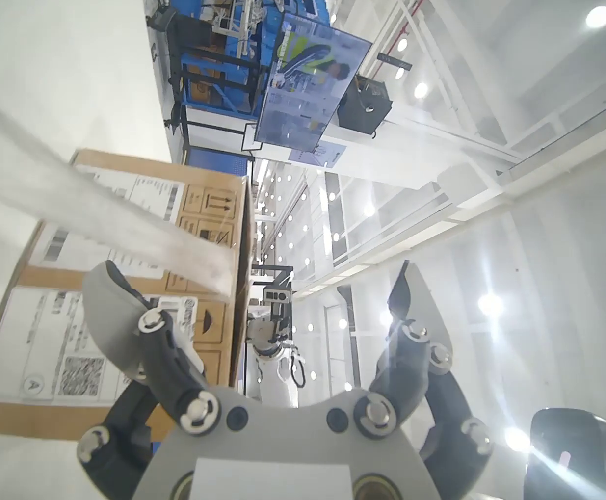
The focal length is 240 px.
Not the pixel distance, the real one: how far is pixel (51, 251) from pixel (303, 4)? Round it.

About 4.9 m.

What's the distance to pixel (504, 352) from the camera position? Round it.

About 4.3 m.

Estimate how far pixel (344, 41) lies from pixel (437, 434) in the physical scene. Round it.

About 2.7 m.

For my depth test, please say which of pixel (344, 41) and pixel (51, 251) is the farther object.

Pixel (344, 41).

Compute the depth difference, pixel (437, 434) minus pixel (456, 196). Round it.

About -4.4 m.

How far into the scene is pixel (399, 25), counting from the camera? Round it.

About 4.6 m.

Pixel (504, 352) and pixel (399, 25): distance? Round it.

About 6.7 m.

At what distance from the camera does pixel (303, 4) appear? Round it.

About 3.4 m.

